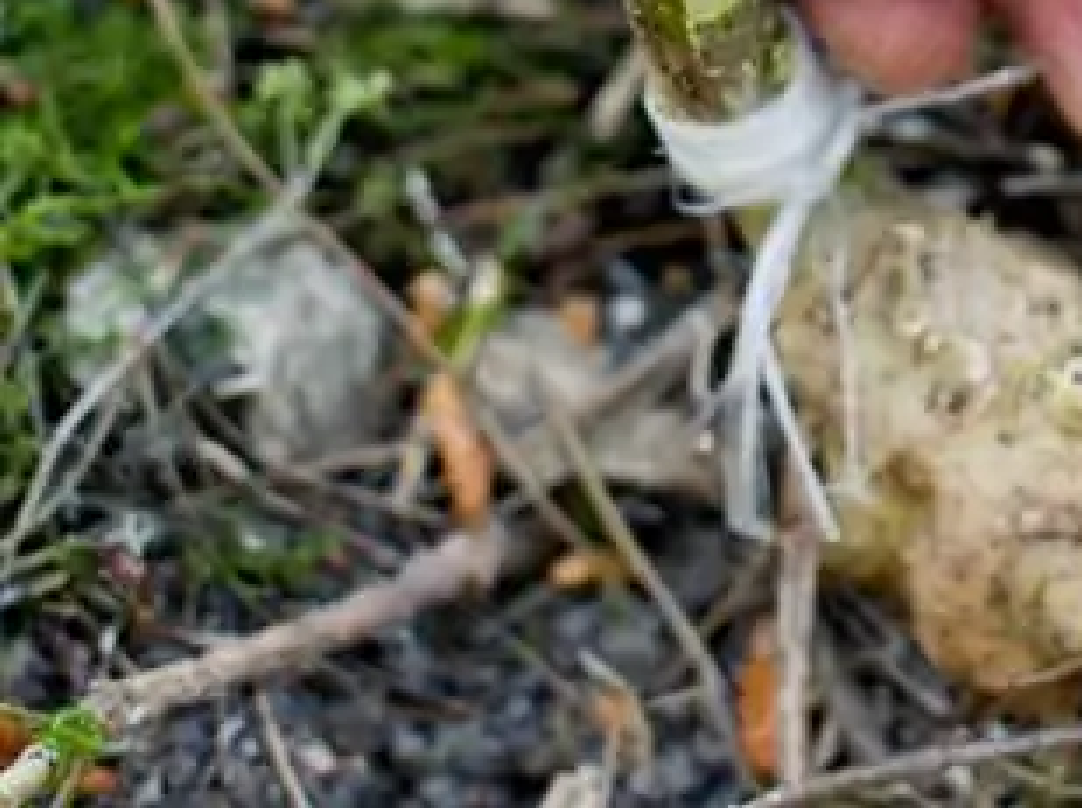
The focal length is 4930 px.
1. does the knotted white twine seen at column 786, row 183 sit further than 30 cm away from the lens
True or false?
true
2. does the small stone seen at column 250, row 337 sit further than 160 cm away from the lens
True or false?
false
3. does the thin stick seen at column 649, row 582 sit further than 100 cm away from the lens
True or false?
false
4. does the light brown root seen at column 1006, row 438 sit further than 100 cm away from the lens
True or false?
false
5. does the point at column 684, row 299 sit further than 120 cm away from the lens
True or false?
false
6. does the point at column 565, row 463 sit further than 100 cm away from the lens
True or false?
false
